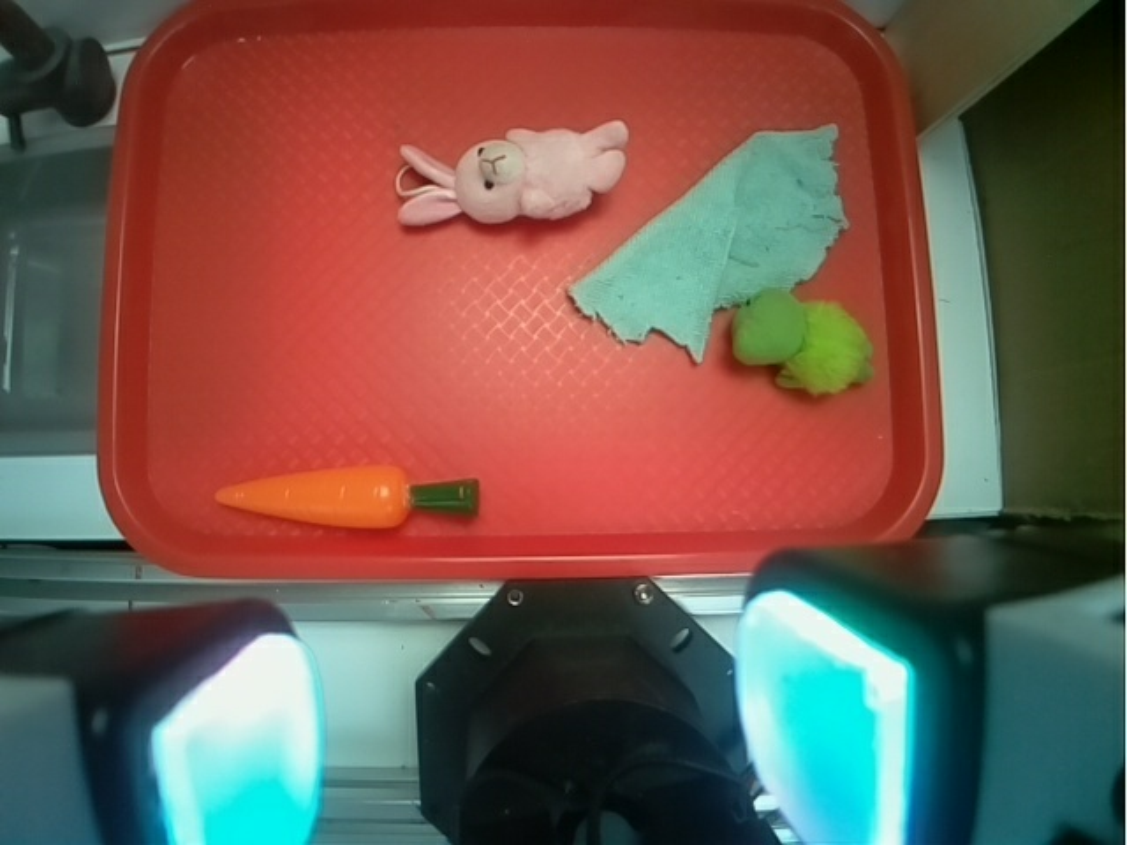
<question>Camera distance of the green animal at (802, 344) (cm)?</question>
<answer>26</answer>
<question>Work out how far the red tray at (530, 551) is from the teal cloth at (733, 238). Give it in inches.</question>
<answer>7</answer>
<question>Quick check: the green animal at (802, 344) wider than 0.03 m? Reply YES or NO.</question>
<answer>YES</answer>
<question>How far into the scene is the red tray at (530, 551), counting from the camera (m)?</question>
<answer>0.27</answer>
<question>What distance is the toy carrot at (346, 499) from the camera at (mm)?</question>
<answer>263</answer>
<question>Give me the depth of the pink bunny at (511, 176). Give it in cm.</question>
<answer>26</answer>
